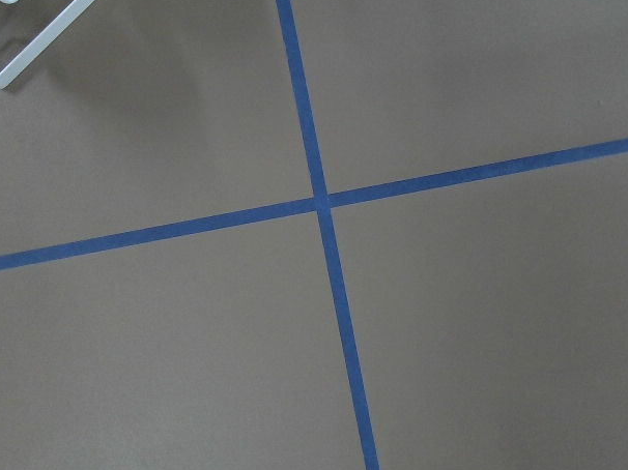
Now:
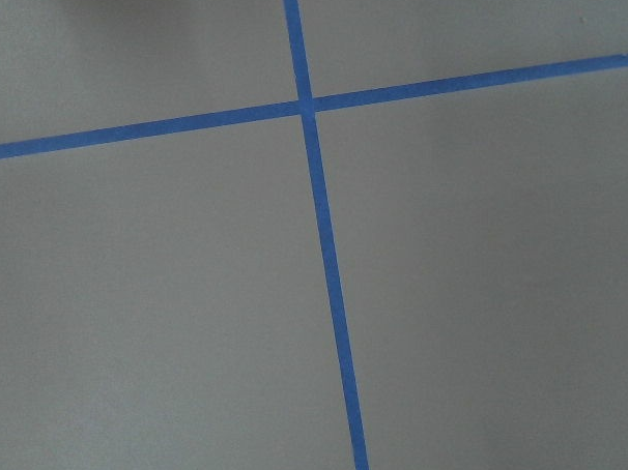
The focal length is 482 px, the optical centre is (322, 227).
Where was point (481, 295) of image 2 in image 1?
[505, 384]
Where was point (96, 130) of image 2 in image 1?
[116, 235]
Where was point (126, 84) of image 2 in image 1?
[143, 188]
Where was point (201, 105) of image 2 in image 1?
[217, 205]
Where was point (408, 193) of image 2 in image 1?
[427, 284]
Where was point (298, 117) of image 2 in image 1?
[314, 213]
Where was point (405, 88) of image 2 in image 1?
[420, 180]
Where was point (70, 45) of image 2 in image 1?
[88, 152]
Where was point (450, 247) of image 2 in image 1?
[471, 337]
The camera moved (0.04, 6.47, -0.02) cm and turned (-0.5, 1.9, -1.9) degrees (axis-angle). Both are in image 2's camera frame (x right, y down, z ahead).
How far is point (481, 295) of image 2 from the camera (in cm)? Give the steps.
Same point in image 1: (505, 384)
Lens distortion: small
Without the rotation = (505, 384) rotated by (0.5, -1.9, 1.9) degrees = (481, 383)
Shift in y = 383 - 295 = 88 px
Pixels from centre = 383 - 227 = 156 px
Depth = (focal length * move down - pixels from centre * move ahead) / shift = (482 * 6.47 - 156 * (-0.02)) / 88 = (3118.54 - (-3.12)) / 88 = 3121.66 / 88 = 35.5 cm
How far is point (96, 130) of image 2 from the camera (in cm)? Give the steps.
Same point in image 1: (116, 235)
Lens distortion: small
Without the rotation = (116, 235) rotated by (0.5, -1.9, 1.9) degrees = (97, 224)
Shift in y = 224 - 130 = 94 px
Pixels from centre = 224 - 227 = -3 px
Depth = (focal length * move down - pixels from centre * move ahead) / shift = (482 * 6.47 - (-3) * (-0.02)) / 94 = (3118.54 - 0.06) / 94 = 3118.48 / 94 = 33.2 cm
